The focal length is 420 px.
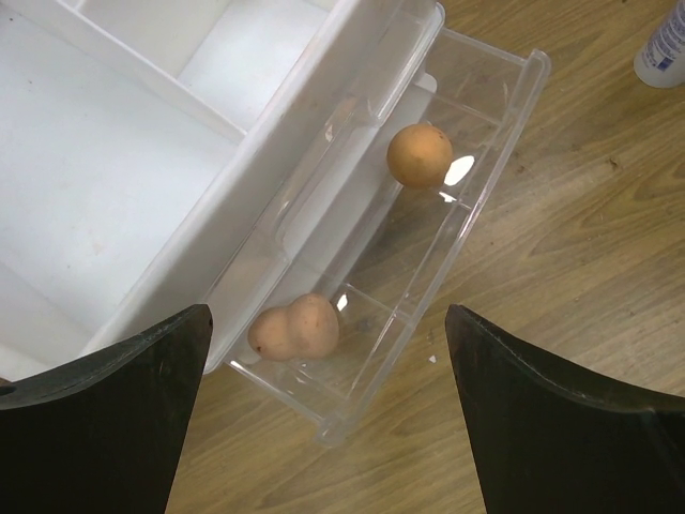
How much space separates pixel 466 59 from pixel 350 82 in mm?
254

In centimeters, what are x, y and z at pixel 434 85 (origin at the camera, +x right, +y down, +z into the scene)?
(6.2, -12.3, 29.1)

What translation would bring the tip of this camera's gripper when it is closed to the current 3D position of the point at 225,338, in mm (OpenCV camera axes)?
(-53, 19, 59)

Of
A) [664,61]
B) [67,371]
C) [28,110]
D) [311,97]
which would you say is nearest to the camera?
[67,371]

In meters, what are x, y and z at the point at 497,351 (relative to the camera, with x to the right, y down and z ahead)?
(0.037, 0.022, 0.101)

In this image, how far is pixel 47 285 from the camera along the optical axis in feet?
0.507

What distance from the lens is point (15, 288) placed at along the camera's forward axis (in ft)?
0.491

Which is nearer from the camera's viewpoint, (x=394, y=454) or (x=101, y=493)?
(x=101, y=493)

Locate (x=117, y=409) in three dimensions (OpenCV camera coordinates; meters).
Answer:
(-0.049, 0.032, 0.090)

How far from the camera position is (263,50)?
0.529ft

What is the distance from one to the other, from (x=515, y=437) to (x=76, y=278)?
153 millimetres

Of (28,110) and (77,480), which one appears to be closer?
(77,480)

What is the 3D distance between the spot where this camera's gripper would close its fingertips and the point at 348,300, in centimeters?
19.6

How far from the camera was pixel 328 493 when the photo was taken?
0.321 metres

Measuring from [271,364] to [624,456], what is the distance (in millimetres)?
310

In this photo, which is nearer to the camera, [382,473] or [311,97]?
[311,97]

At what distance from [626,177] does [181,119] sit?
331mm

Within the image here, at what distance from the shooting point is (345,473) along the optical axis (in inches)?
12.68

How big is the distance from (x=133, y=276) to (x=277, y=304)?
120 millimetres

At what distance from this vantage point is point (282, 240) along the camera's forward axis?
0.199 meters

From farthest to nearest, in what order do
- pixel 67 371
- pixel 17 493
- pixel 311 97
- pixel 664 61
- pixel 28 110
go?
pixel 664 61 → pixel 28 110 → pixel 311 97 → pixel 67 371 → pixel 17 493

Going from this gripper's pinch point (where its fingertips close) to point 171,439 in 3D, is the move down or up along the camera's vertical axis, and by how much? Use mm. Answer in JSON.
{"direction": "down", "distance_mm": 31}

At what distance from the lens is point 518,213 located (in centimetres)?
33.5

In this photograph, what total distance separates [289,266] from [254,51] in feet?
0.324

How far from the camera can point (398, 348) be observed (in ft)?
1.090

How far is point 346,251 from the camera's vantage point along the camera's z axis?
335mm

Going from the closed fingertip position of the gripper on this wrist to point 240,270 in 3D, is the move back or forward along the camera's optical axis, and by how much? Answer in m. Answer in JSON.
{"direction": "forward", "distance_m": 0.063}
